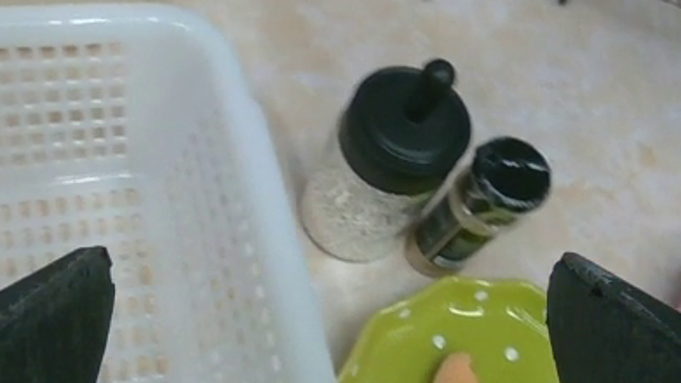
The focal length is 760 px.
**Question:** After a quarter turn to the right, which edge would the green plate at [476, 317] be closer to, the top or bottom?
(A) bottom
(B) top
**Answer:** A

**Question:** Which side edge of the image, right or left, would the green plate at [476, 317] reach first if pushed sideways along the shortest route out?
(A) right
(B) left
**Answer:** A

